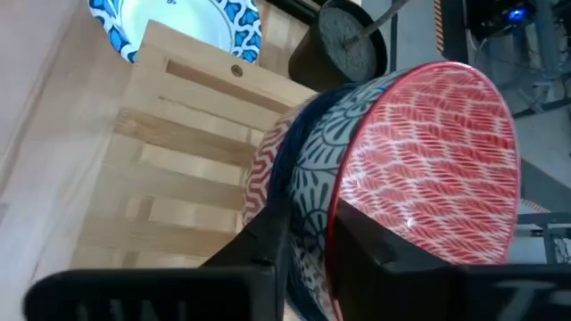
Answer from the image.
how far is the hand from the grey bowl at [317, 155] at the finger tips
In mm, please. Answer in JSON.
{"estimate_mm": 25}
